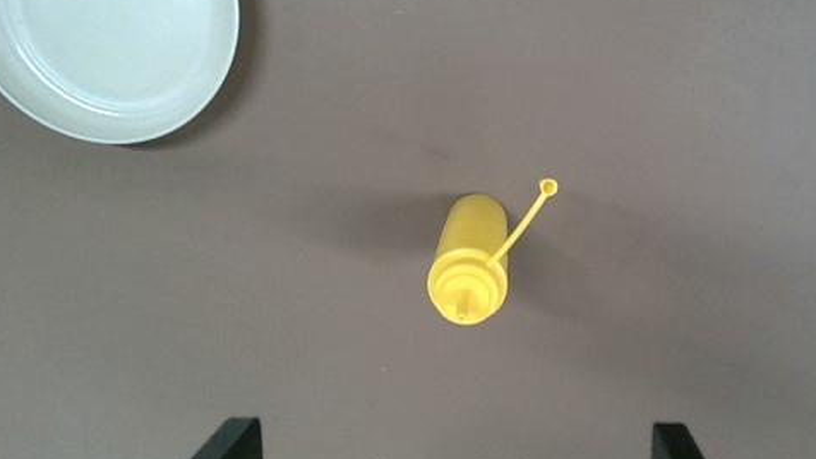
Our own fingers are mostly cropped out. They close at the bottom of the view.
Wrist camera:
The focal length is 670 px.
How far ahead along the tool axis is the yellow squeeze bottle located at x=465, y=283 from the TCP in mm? 218 mm
